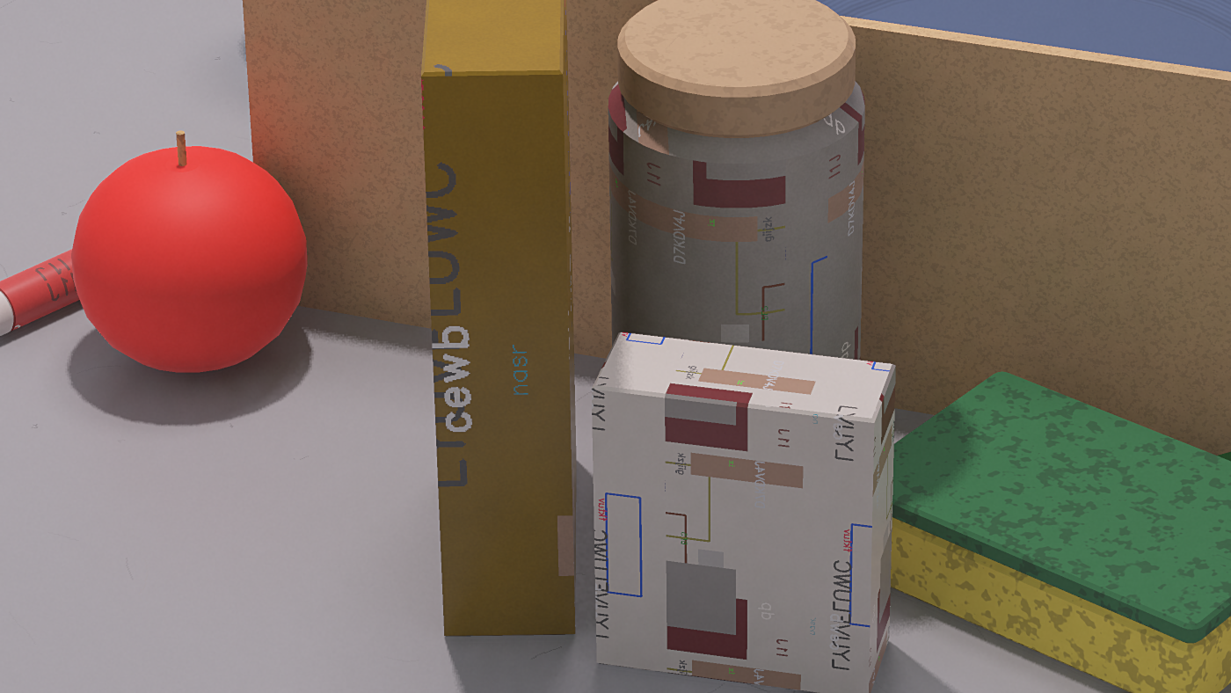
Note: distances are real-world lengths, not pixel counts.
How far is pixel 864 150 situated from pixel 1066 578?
0.15 metres

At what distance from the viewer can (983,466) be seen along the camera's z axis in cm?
114.4

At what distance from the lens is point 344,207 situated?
1.26 metres

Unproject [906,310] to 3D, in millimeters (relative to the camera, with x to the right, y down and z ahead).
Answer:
(82, -10, 1207)

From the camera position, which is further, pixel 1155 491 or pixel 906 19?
pixel 906 19

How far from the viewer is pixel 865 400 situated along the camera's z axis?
1067 millimetres

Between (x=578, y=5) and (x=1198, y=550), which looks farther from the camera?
(x=578, y=5)

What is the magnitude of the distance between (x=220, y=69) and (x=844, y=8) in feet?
0.68

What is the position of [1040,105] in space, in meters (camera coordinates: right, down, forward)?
(0.115, -0.065, 1.160)

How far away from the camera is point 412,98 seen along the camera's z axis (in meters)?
1.23

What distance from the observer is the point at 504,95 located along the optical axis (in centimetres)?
104.7

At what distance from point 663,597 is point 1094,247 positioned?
0.17 m

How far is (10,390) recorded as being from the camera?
4.070 ft

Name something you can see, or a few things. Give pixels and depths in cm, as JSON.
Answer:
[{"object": "box", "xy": [501, 312], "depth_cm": 107.9}]

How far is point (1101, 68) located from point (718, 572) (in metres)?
0.18

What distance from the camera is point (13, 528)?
3.866ft

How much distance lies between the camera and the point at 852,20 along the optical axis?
1.17 meters

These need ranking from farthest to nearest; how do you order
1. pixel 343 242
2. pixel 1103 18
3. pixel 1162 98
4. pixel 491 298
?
pixel 1103 18 > pixel 343 242 > pixel 1162 98 > pixel 491 298
